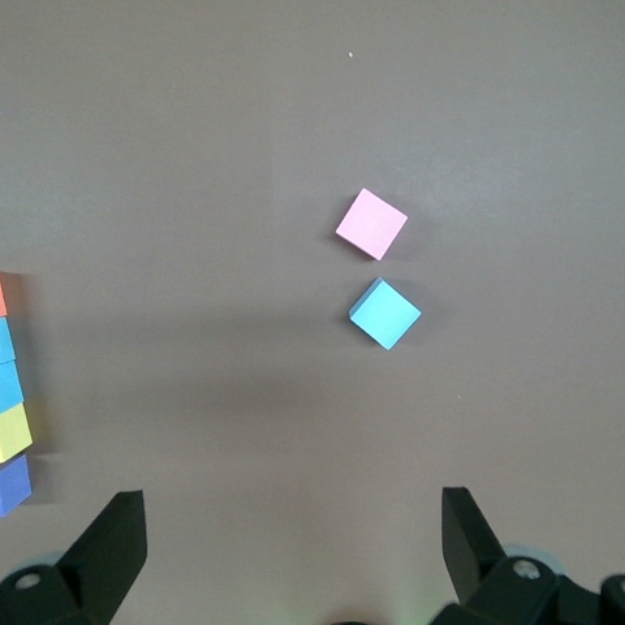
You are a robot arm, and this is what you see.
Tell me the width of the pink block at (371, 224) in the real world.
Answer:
60 millimeters.
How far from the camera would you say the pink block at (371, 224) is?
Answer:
582 millimeters.
